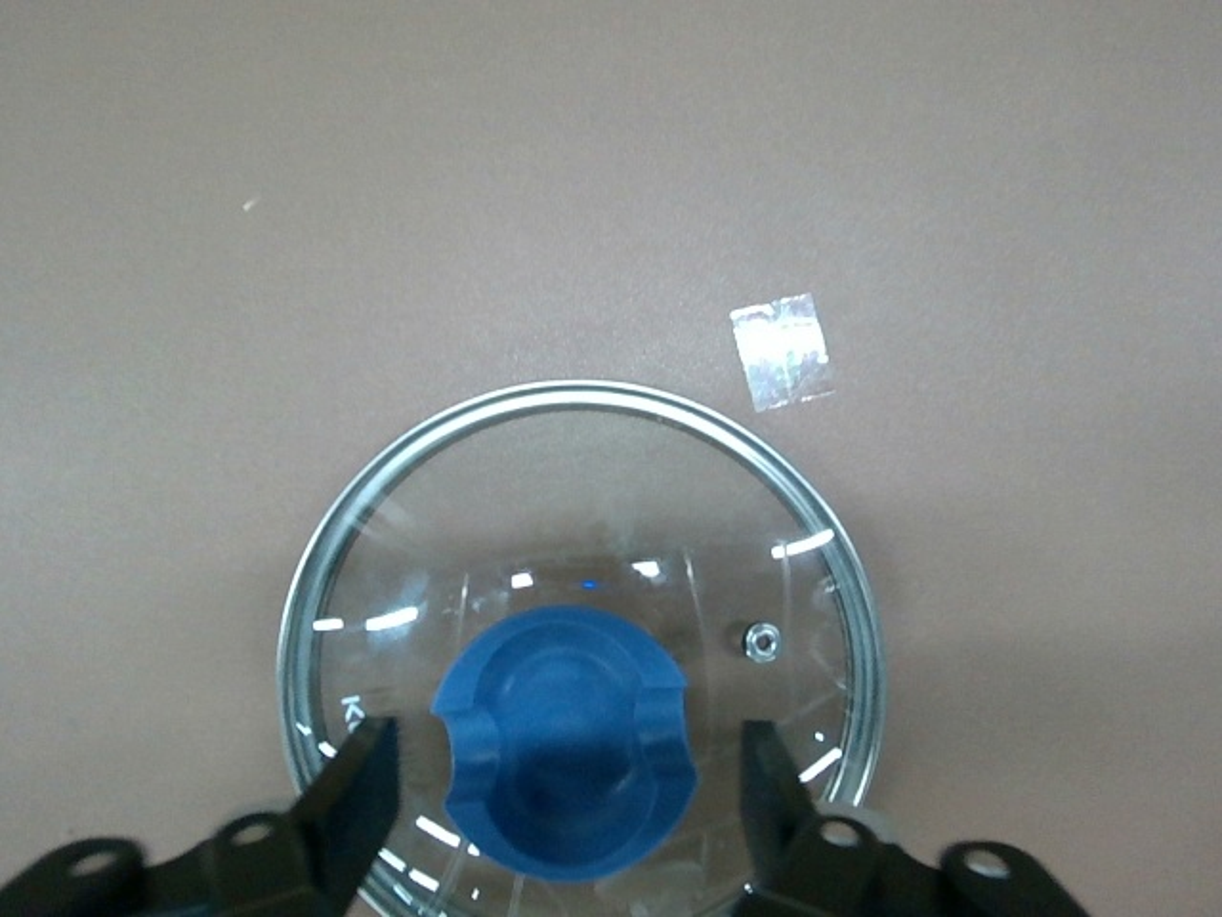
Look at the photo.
- How wide should I open the fingers to get around the blue knob? Give it in mm. Digits only.
= 50
- How far apart are the blue knob at x=564, y=698 and the lid at x=575, y=449 in real space, point to point? Give it in mm. Digits only.
= 73
- How much distance separates the camera from the blue knob? Give it in mm. Digits only.
= 156
